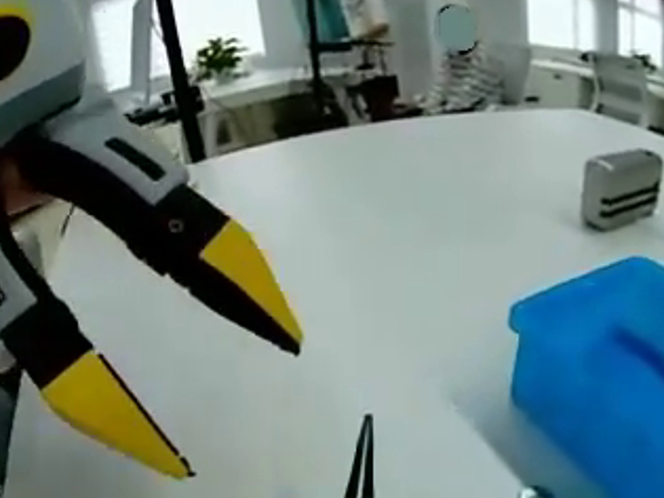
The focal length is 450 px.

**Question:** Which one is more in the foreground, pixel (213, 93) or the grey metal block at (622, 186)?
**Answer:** The grey metal block at (622, 186)

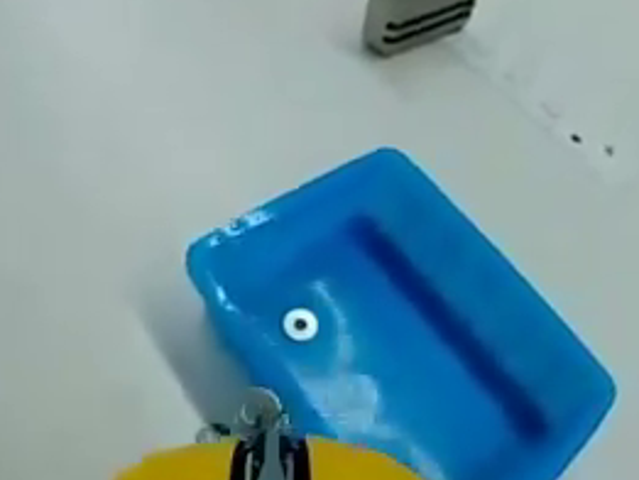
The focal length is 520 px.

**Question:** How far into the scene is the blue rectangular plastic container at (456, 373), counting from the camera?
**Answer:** 9.6 in

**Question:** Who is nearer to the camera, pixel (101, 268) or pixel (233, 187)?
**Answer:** Pixel (101, 268)

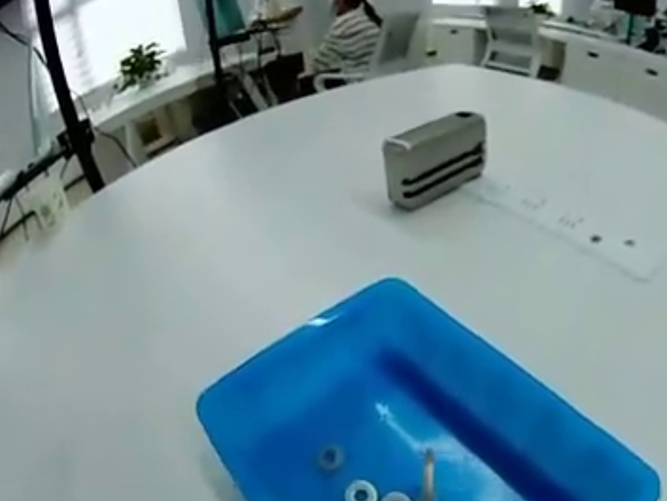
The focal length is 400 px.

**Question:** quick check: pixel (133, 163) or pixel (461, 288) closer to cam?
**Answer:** Pixel (461, 288)

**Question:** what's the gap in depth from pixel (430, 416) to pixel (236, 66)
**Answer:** 67.2 in

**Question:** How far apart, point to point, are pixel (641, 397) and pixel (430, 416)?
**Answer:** 5.0 in

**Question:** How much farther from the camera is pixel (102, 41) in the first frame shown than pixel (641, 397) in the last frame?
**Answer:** 120.2 in

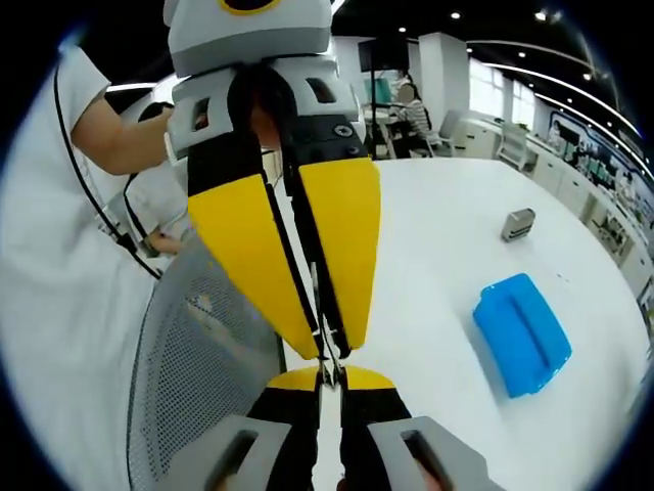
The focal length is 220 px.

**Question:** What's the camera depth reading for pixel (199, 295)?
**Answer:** 8.8 in

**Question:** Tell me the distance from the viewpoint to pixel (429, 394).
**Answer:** 8.0 in

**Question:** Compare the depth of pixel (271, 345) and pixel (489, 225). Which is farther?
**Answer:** Pixel (489, 225)

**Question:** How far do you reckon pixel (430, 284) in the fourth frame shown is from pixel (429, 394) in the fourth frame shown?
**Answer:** 6.8 in

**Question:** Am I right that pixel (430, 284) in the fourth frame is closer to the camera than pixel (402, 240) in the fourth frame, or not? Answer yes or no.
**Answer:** Yes

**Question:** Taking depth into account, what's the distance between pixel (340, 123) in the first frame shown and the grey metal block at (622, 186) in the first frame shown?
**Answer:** 82.9 in

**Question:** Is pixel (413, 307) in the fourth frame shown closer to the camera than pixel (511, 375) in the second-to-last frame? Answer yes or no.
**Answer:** No

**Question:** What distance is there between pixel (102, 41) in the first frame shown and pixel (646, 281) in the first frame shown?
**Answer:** 163.5 in

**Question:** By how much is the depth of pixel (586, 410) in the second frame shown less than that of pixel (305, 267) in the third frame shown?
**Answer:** 4.7 in

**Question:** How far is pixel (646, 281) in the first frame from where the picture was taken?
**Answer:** 8.2 in

